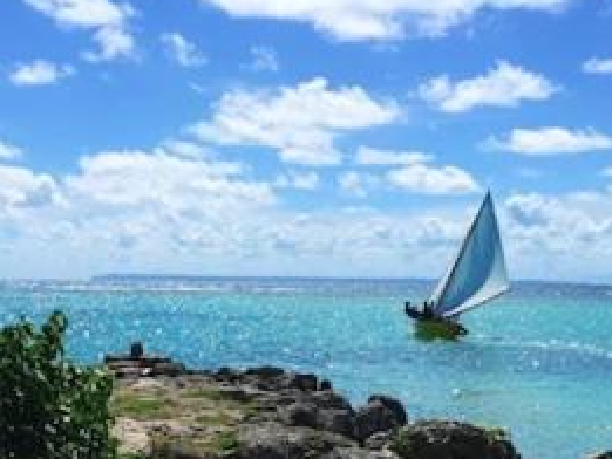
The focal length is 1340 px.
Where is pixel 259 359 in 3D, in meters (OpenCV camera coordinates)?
(-2.55, 7.02, 71.78)

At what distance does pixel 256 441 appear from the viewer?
23391mm

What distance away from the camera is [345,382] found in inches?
2223

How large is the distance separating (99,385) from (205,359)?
2040 inches

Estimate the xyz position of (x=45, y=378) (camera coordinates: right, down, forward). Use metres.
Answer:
(-3.53, 2.02, 17.85)

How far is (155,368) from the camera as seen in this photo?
144 ft

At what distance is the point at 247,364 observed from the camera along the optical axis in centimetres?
6673

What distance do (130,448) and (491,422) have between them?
2026 centimetres

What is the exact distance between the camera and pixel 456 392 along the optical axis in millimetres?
52285

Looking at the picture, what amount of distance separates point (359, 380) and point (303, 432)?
33.9 metres

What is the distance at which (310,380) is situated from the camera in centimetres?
4124

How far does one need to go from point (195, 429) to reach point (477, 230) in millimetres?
54494

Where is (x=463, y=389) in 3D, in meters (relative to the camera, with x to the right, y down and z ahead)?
(6.17, 6.38, 53.38)

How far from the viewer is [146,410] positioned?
31.1 m

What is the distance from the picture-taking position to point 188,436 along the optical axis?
83.3 ft

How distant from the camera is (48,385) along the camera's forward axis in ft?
58.6
